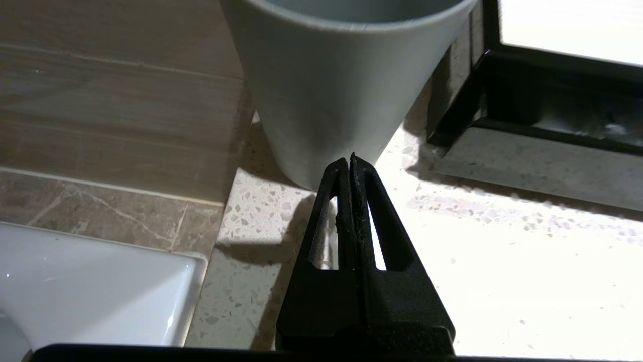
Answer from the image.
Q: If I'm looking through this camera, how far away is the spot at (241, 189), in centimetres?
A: 17.0 cm.
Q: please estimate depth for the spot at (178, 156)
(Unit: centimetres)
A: 32.4 cm.
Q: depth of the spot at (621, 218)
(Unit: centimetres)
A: 17.3 cm.
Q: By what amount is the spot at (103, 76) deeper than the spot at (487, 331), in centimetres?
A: 7.5 cm.
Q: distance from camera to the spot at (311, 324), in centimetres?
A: 7.1 cm.
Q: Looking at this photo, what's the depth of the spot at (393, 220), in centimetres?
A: 10.1 cm.
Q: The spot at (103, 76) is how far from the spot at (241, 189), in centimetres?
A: 14.3 cm.
